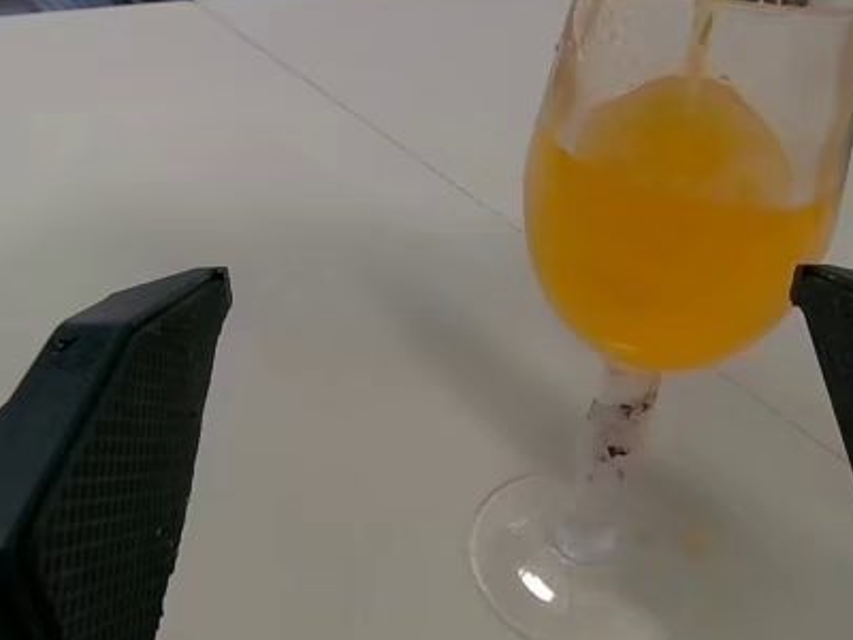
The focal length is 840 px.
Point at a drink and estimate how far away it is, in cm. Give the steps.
Pixel: (664, 220)
Edge pixels: (561, 316), (764, 124)
Size in pixels = √((764 − 561)² + (316 − 124)²) = 279 px
Real size ≈ 6.2 cm
Distance from the camera = focal length × real size / size in pixels = 840 × 6.2 / 279 = 18.7 cm
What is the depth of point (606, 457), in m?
0.227
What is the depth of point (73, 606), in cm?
6.2
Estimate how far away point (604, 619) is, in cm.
23.5
